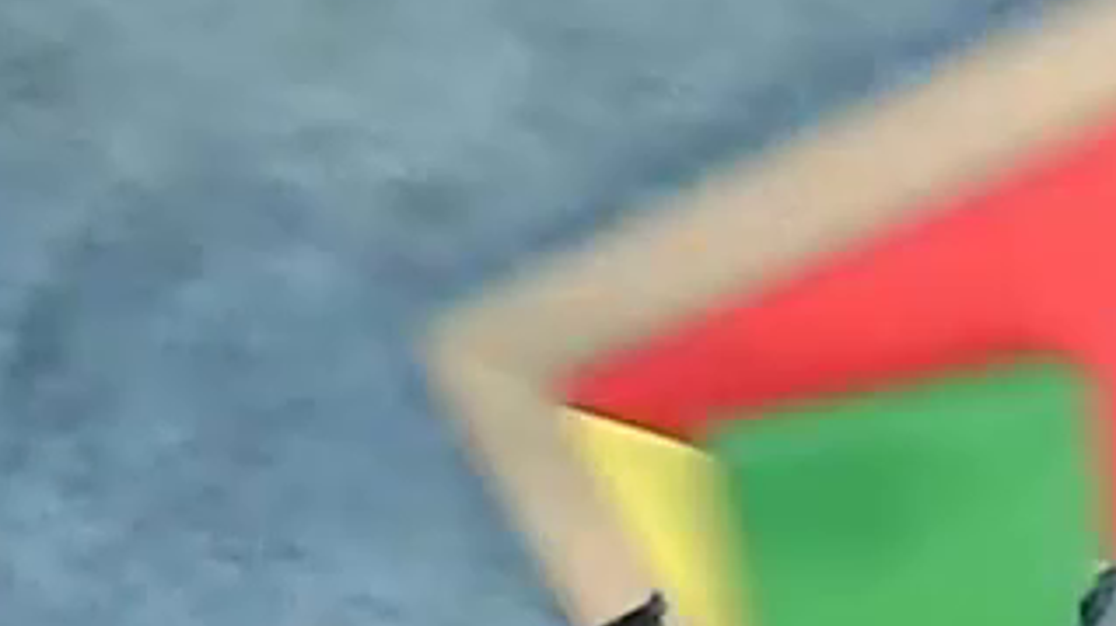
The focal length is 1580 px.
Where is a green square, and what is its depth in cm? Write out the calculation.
Position in the image: (914, 522)
Opposite edges: (745, 588), (1099, 522)
Size in the image = sqrt((1099 - 745)^2 + (588 - 522)^2) = 360 px
Real size ≈ 3.3 cm
Distance = focal length * real size / size in the image = 1580 * 3.3 / 360 = 14.5 cm
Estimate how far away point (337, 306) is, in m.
0.157
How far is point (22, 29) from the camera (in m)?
0.148
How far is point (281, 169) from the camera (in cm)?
15.3
